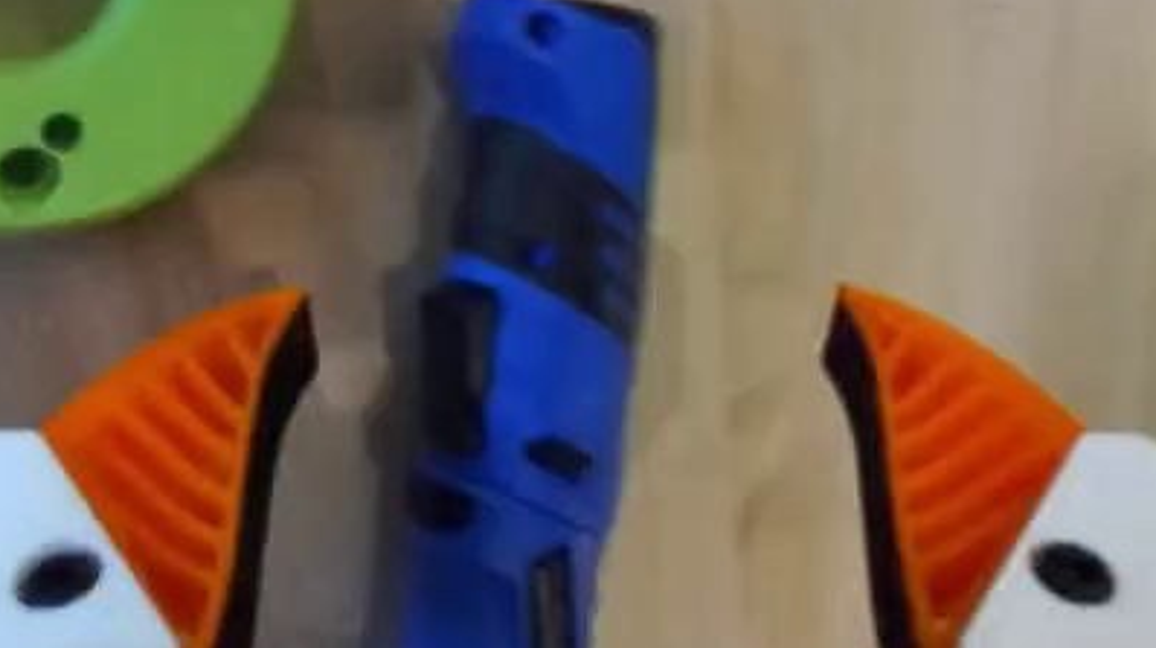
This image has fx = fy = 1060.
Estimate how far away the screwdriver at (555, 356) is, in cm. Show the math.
Physical span ≈ 4.5 cm
Edge pixels: (418, 340), (632, 365)
Apparent span = sqrt((632 - 418)^2 + (365 - 340)^2) = 215 px
Depth = focal length * physical span / apparent span = 1060 * 4.5 / 215 = 22.2 cm
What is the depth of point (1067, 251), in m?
0.373
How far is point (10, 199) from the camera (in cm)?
17.5
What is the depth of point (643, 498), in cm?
30.0
